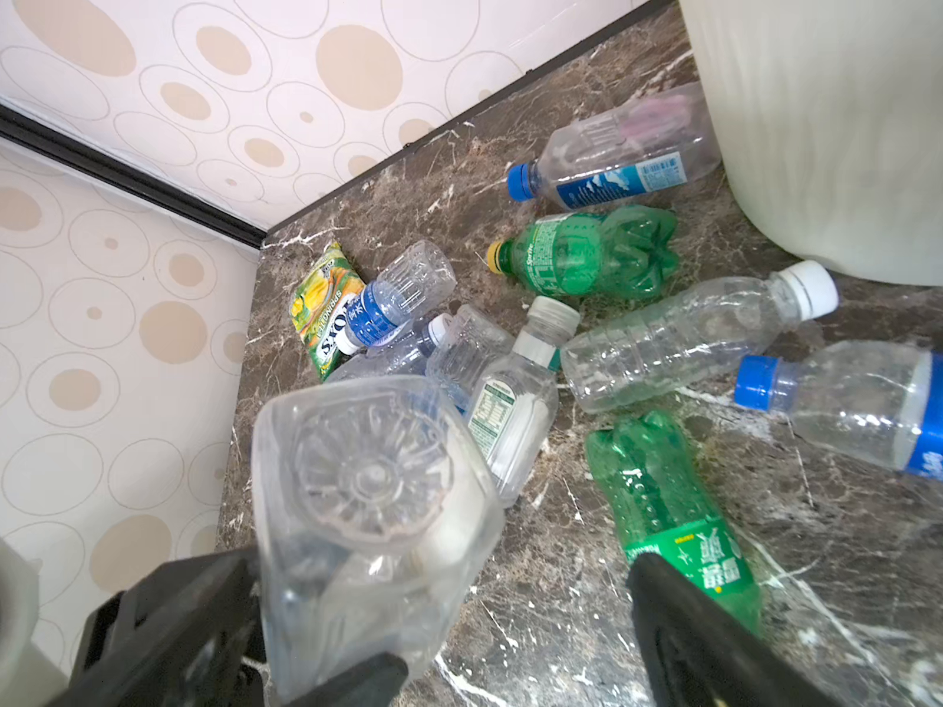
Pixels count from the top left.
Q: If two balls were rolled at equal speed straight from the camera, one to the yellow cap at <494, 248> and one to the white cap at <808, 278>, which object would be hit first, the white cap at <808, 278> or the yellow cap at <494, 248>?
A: the white cap
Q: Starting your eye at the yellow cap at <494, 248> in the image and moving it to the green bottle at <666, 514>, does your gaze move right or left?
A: right
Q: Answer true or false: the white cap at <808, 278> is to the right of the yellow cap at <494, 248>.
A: true
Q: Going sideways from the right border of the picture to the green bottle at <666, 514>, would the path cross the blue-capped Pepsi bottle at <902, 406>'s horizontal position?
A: yes
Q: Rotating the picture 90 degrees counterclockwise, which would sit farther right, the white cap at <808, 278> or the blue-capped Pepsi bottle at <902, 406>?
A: the blue-capped Pepsi bottle
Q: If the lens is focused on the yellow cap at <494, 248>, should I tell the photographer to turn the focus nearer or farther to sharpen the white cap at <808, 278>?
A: nearer
